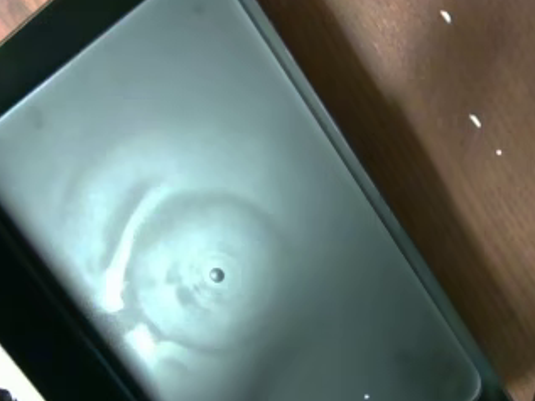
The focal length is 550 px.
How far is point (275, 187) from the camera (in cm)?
25.9
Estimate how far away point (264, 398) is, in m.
0.289
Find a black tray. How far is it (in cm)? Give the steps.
Pixel: (135, 197)
Edge pixels: (34, 382), (362, 172)
Apparent size = sqrt((362 - 34)**2 + (382 - 172)**2) = 389 px
True size ~ 18.6 cm
Depth = focal length * true size / apparent size = 550 * 18.6 / 389 = 26.3 cm
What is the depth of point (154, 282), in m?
0.281
